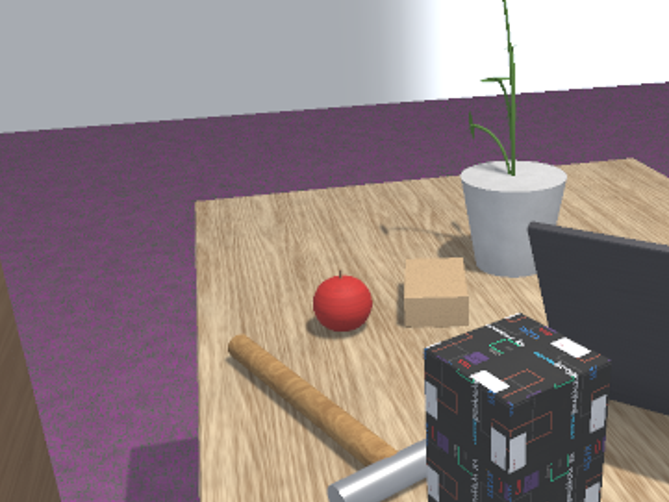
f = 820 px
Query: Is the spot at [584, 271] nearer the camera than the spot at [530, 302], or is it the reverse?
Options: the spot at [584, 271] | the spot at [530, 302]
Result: the spot at [584, 271]
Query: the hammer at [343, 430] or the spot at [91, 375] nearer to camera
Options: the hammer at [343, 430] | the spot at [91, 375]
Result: the hammer at [343, 430]
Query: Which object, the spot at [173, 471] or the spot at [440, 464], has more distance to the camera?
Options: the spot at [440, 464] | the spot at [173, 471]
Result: the spot at [173, 471]
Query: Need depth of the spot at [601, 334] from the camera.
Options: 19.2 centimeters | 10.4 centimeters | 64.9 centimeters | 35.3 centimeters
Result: 64.9 centimeters
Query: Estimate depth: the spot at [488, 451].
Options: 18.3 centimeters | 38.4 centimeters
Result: 38.4 centimeters
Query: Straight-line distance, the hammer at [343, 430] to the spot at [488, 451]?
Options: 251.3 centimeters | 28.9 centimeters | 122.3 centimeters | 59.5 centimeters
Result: 28.9 centimeters
